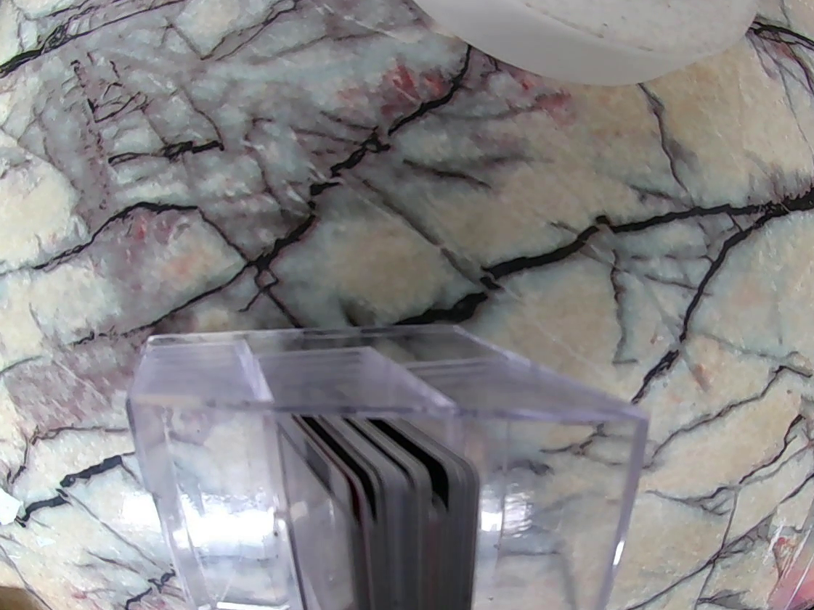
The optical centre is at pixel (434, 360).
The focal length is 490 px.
Using camera axes x right, y forward, z up, what displacement in metres would take the gripper's fingertips to the white tape roll? [0.034, -0.006, 0.123]
Assuming camera axes x right, y forward, z up, what's the position vector of the credit cards with respect to the gripper fingertips, in metres? [-0.004, -0.018, 0.026]
